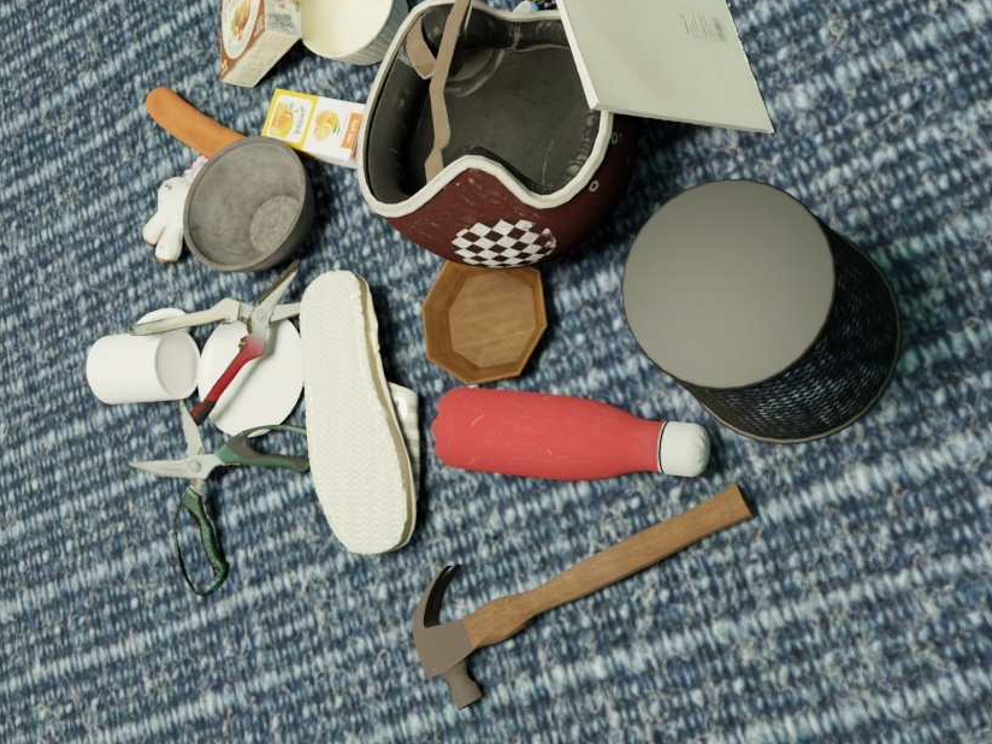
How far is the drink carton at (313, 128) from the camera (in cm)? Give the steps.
Edge pixels: (264, 119), (358, 136)
Real span across the line of sight ≈ 9.7 cm
Apparent span = √((358 - 264)² + (136 - 119)²) = 96 px
Focal length ≈ 1100 px
Distance from the camera = focal length × real span / apparent span = 1100 × 9.7 / 96 = 111.1 cm
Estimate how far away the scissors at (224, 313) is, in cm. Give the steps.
Edge pixels: (131, 331), (299, 264)
Real span across the line of sight ≈ 18.1 cm
Apparent span = √((299 - 131)² + (331 - 264)²) = 181 px
Distance from the camera = focal length × real span / apparent span = 1100 × 18.1 / 181 = 110.0 cm
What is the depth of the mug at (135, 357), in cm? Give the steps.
Edge pixels: (86, 356), (199, 356)
Real span across the line of sight ≈ 12.0 cm
Apparent span = 199 - 86 = 113 px
Distance from the camera = focal length × real span / apparent span = 1100 × 12.0 / 113 = 116.8 cm
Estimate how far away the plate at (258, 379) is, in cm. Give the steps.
Edge pixels: (234, 321), (234, 434)
Real span across the line of sight ≈ 11.7 cm
Apparent span = 434 - 321 = 113 px
Distance from the camera = focal length × real span / apparent span = 1100 × 11.7 / 113 = 113.9 cm
